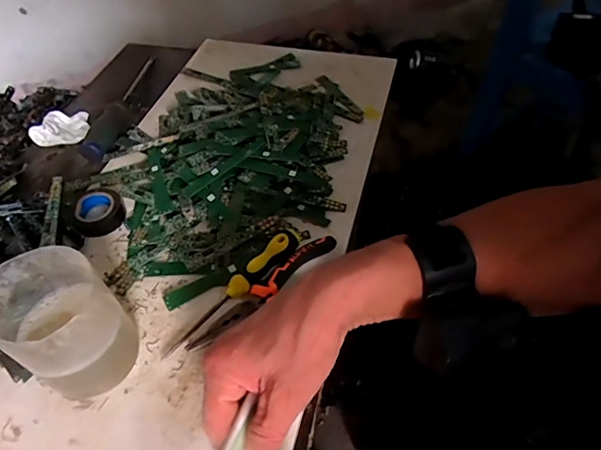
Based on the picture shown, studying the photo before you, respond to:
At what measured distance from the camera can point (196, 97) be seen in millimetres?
569

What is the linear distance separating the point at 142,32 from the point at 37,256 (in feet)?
3.276

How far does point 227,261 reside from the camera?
0.419m

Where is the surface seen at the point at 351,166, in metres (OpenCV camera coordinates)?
(0.058, -0.066, 0.504)

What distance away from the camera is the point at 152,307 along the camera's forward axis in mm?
394

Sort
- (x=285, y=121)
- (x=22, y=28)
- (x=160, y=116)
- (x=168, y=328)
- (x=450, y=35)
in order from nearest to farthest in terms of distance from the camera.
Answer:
(x=168, y=328) < (x=285, y=121) < (x=160, y=116) < (x=22, y=28) < (x=450, y=35)

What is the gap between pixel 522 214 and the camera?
293mm

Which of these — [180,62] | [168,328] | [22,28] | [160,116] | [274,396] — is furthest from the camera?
[22,28]

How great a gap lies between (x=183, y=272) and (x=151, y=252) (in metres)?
0.040

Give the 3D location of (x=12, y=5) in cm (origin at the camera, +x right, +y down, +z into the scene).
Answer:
(-66.3, -50.5, 102.9)

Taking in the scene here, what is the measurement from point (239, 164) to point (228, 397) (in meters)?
0.255

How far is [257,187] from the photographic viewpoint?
0.453m

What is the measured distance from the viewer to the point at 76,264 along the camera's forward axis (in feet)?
1.055

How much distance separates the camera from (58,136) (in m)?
0.540

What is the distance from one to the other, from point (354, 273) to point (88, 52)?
3.740ft

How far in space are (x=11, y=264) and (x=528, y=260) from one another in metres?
0.339

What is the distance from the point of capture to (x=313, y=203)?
0.458 m

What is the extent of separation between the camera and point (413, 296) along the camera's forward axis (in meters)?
0.285

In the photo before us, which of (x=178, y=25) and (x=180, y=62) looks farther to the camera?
(x=178, y=25)

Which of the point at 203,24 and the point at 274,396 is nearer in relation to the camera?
the point at 274,396

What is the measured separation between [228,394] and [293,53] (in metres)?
0.499

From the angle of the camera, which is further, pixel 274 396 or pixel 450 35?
pixel 450 35

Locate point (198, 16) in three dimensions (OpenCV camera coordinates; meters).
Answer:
(-0.266, -0.541, 1.161)
